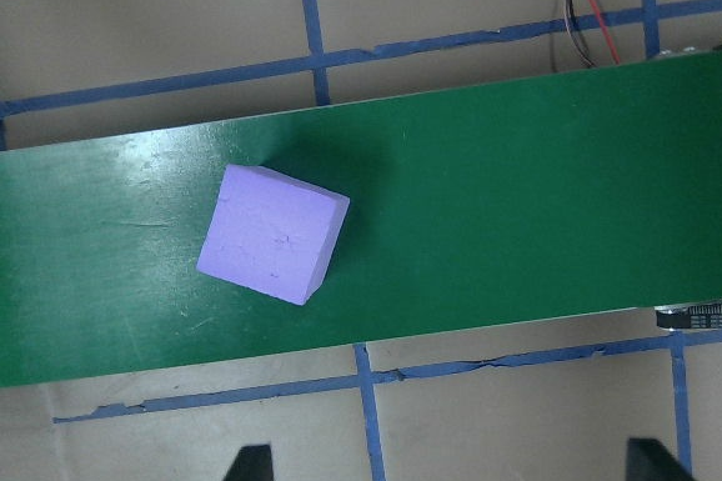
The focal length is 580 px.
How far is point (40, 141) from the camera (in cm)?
42.9
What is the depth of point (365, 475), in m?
0.460
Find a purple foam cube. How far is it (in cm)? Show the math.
Position in the image: (276, 224)
Opposite edges: (253, 289), (290, 178)
Span in the image = √((290 - 253)² + (289 - 178)²) = 117 px
Actual span ≈ 6.7 cm
Distance = focal length × actual span / span in the image = 580 × 6.7 / 117 = 33.2 cm
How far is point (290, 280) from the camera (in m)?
0.323
